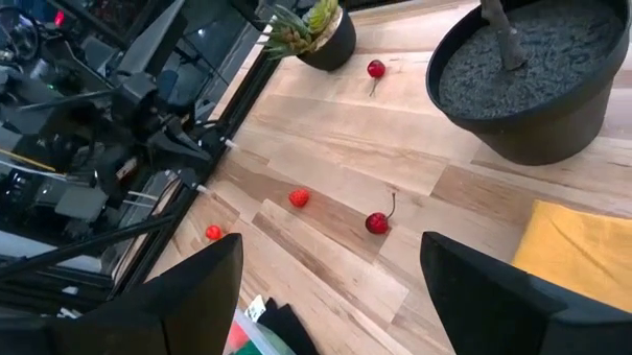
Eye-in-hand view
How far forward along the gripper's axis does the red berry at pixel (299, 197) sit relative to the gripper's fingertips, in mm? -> 313 mm
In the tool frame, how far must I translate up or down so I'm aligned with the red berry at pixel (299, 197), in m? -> 0.110 m down
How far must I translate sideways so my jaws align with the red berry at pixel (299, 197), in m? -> 0.019 m to the left
